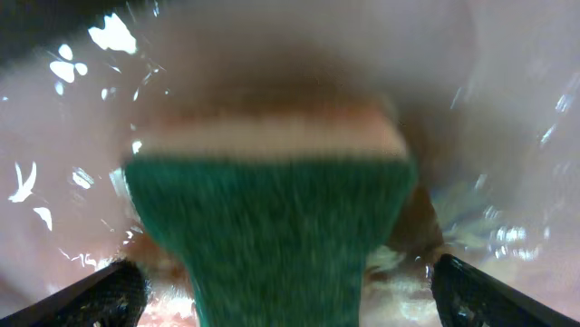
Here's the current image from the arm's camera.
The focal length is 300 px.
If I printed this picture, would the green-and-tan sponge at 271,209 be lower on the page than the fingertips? no
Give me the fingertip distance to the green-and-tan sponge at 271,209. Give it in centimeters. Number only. 3.6
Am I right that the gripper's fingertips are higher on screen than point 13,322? yes
